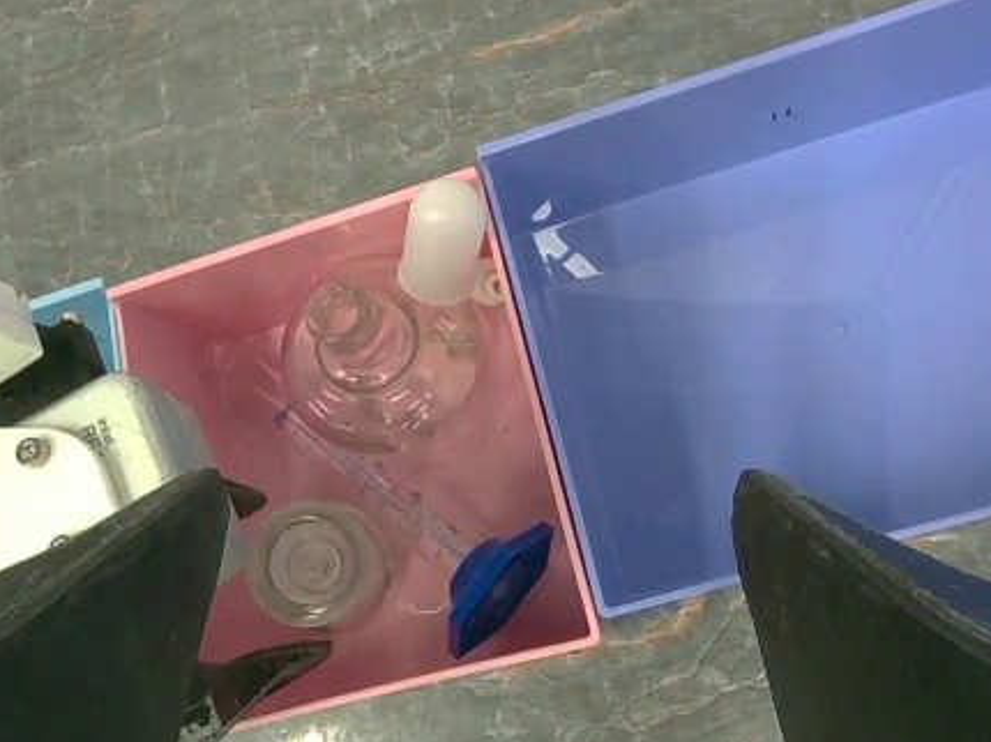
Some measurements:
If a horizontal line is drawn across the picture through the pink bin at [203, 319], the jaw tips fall below it.
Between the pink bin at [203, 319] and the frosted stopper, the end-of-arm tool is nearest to the frosted stopper.
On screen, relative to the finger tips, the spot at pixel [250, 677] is lower.
